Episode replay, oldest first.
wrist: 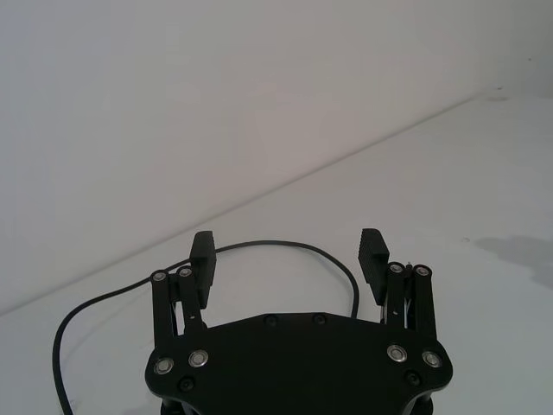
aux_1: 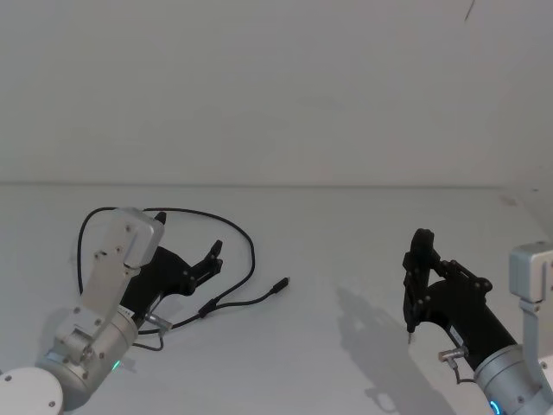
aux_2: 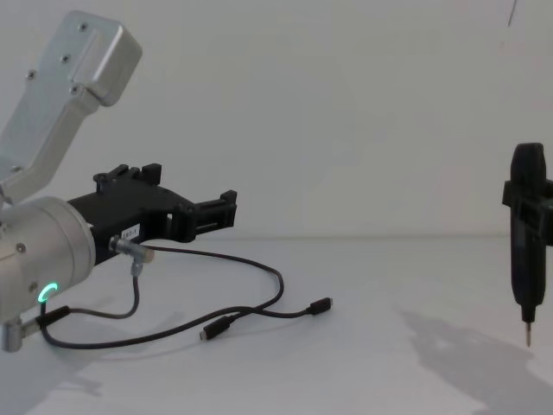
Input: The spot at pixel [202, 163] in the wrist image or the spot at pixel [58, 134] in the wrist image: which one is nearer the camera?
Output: Out of the spot at pixel [202, 163] in the wrist image and the spot at pixel [58, 134] in the wrist image, closest to the camera is the spot at pixel [58, 134] in the wrist image.
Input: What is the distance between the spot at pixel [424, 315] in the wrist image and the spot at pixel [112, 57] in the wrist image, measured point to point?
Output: The spot at pixel [424, 315] in the wrist image and the spot at pixel [112, 57] in the wrist image sit about 15.4 inches from each other.
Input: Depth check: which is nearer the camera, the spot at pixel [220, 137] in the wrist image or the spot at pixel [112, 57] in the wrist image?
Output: The nearer to the camera, of the spot at pixel [220, 137] in the wrist image and the spot at pixel [112, 57] in the wrist image, is the spot at pixel [112, 57] in the wrist image.
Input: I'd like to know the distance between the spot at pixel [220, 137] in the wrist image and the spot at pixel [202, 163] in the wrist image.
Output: The distance separating the spot at pixel [220, 137] in the wrist image and the spot at pixel [202, 163] in the wrist image is roughly 1.7 inches.
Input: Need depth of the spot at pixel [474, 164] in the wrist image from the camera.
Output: The picture puts the spot at pixel [474, 164] in the wrist image at a depth of 18.4 inches.
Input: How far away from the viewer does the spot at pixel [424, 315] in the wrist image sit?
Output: Measured from the camera, the spot at pixel [424, 315] in the wrist image is 5.4 inches away.
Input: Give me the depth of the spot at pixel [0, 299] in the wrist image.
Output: From where the picture was taken, the spot at pixel [0, 299] in the wrist image is about 16.3 inches away.
